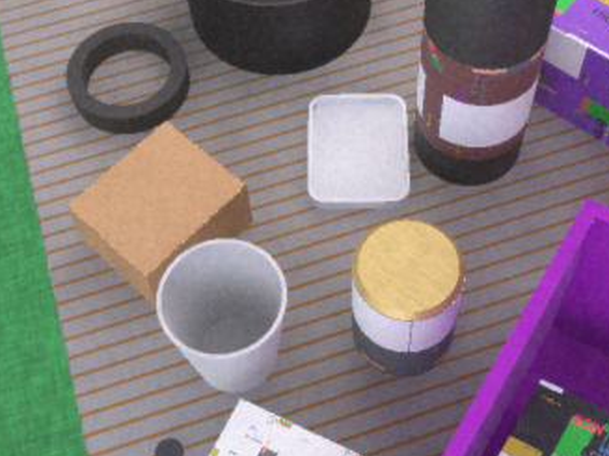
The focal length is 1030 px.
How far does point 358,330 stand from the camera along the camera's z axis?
0.726 m

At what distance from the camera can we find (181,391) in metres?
0.756

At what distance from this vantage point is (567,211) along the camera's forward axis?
812 mm

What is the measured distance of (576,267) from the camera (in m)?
0.676

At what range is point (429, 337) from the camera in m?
0.691

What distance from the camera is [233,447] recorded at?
0.663m

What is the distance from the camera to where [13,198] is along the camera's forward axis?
1.700 m
